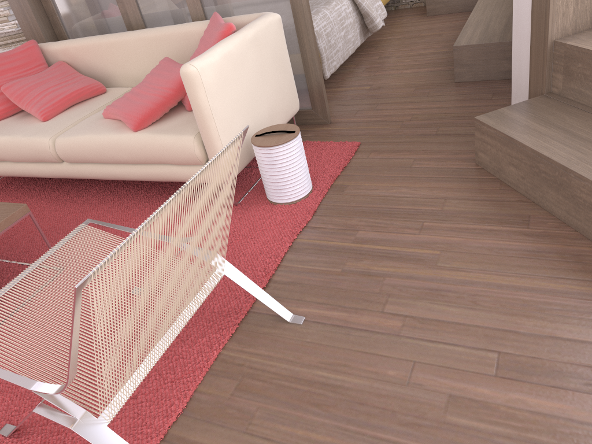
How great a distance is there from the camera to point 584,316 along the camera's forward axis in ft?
5.19

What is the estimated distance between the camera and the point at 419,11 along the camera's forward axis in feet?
16.9

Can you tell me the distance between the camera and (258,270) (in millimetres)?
2102

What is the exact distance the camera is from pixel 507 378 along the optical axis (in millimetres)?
1459

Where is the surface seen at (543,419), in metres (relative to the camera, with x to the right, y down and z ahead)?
(0.64, 0.51, 1.33)

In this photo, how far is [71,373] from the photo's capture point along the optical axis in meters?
1.19

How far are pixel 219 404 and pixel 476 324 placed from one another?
2.80ft

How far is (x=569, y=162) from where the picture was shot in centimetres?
187

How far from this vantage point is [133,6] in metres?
3.40

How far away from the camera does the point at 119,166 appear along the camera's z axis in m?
2.72

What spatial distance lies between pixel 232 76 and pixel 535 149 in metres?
1.36

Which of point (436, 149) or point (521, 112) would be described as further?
point (436, 149)

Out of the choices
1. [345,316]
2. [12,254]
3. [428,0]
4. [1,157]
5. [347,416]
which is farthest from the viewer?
[428,0]

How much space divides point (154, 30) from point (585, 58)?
2.33 meters

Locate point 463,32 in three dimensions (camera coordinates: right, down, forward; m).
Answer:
(1.13, -1.28, 3.46)

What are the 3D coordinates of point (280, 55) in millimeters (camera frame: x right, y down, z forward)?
(-87, -912, 2803)

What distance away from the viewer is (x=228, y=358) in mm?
1752

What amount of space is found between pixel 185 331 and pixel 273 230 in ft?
2.12

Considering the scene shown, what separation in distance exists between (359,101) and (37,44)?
7.35 feet

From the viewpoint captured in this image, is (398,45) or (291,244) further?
(398,45)

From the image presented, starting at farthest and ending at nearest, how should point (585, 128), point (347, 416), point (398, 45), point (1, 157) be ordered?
point (398, 45) > point (1, 157) > point (585, 128) > point (347, 416)

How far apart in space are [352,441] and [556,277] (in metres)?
0.91
